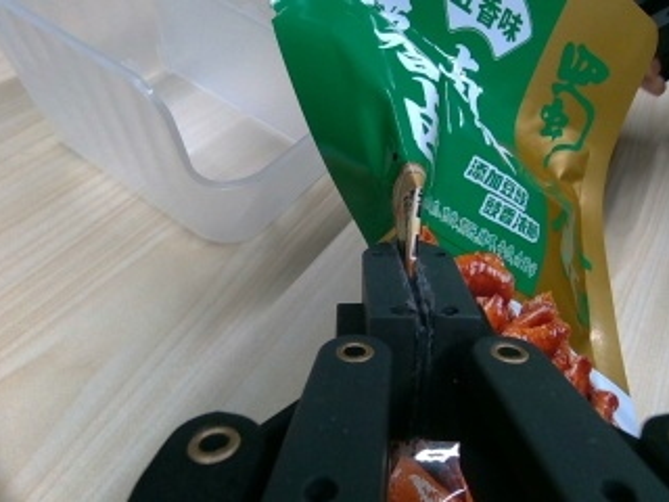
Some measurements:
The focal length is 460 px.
Taking depth into account, what's the distance between the point at (15, 203) and the point at (427, 480), in inches? Tell me briefly.

It comes to 8.8 inches.

So how far away from us is the point at (13, 180) in this picture, in inches? Tell me briefly.

It's about 9.0 inches away.

Where along the depth axis is the point at (567, 419), counting from the camera, in inches? Tell me briefly.

The camera is 2.2 inches from the point at (567, 419).

So how far away from us is the point at (427, 480) in this picture, in inches? Tell me briefly.

It's roughly 3.5 inches from the lens.

camera to the point at (285, 300) longer than camera to the point at (341, 174)? Reply YES or NO.

YES

